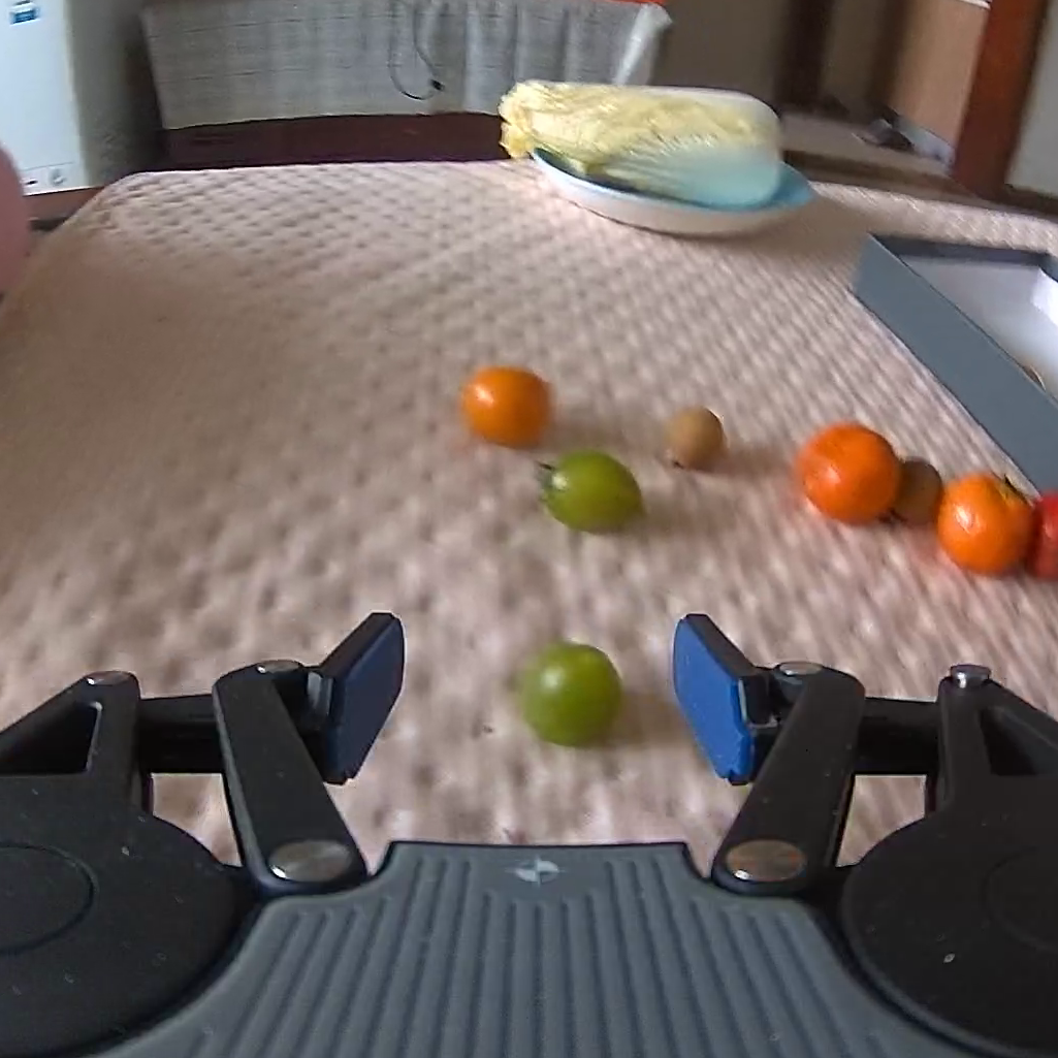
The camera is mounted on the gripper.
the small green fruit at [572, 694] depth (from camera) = 7.5 in
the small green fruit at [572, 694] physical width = 1.1 in
